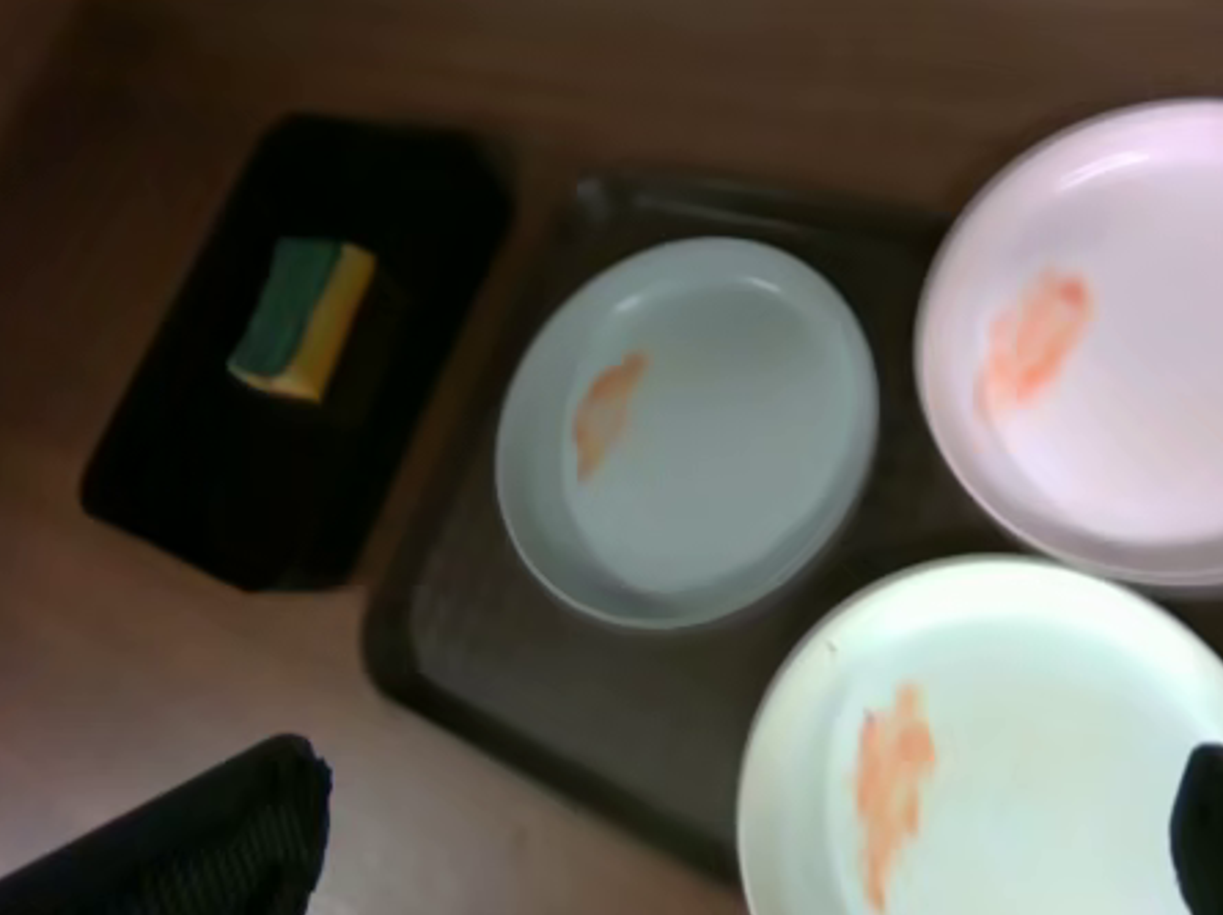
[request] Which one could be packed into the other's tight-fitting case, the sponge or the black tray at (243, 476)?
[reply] the sponge
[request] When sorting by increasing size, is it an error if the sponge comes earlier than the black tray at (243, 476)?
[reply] no
